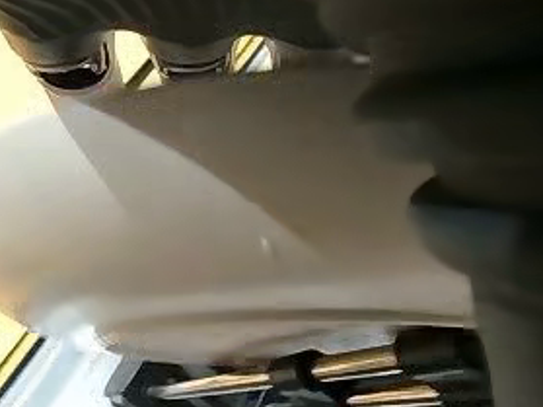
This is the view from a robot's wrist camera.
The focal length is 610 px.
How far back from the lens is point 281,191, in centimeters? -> 9.3 cm.
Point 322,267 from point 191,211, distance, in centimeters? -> I get 2.3 cm.
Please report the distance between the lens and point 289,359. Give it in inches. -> Point 289,359 sits about 7.3 in away.
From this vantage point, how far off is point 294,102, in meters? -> About 0.092 m from the camera.
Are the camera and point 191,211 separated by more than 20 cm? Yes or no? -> no
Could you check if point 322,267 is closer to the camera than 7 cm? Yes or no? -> no
